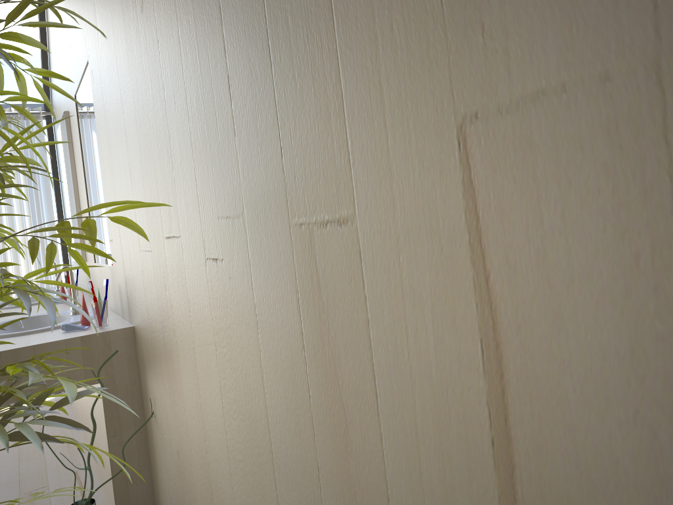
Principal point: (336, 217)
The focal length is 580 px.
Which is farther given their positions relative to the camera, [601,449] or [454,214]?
[454,214]

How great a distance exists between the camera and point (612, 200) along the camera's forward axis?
1.24 ft

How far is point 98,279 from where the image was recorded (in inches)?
114

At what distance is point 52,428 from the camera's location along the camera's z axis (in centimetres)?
351

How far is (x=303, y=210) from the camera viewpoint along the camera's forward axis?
78 centimetres

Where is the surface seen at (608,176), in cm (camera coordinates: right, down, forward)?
(18, -3, 38)

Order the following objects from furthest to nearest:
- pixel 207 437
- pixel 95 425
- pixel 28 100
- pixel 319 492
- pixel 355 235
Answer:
pixel 95 425, pixel 207 437, pixel 28 100, pixel 319 492, pixel 355 235

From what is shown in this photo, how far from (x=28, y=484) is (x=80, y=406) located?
1.48 feet

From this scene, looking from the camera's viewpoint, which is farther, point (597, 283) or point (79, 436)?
point (79, 436)

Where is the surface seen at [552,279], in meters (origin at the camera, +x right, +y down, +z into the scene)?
(0.16, 0.05, 0.43)

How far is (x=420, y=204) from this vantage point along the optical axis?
1.82 ft

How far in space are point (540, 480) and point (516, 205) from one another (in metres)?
0.22

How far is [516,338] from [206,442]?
1096mm

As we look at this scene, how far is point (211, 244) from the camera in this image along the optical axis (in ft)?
3.83

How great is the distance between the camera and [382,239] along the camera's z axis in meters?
0.62

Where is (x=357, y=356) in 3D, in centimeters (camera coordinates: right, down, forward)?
(2, 17, 70)

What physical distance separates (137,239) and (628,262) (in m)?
1.70

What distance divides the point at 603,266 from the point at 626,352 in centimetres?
6

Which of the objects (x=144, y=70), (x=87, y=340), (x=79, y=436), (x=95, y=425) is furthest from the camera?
(x=79, y=436)

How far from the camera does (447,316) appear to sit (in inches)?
21.2

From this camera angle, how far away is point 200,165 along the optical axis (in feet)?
3.84

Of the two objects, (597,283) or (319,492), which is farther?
(319,492)

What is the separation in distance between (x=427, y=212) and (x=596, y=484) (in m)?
0.26
